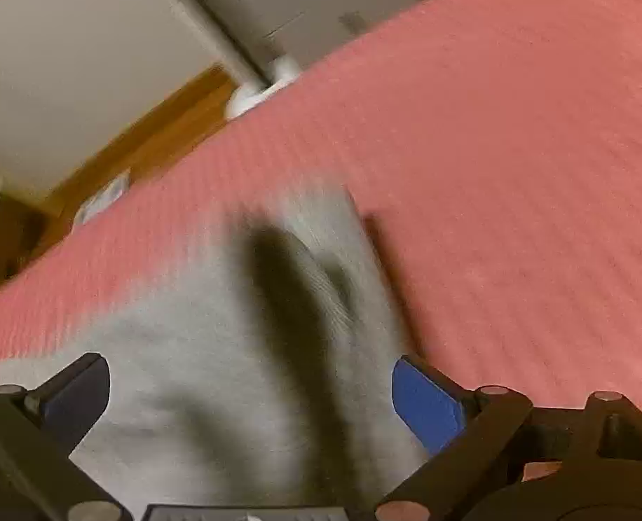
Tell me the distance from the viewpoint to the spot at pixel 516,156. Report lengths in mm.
287
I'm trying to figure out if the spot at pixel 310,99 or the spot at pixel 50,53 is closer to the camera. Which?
spot at pixel 310,99
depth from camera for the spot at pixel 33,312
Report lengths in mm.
465
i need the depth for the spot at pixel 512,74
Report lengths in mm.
322
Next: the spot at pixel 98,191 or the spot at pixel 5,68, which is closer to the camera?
spot at pixel 5,68
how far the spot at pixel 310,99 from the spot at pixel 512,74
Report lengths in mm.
175
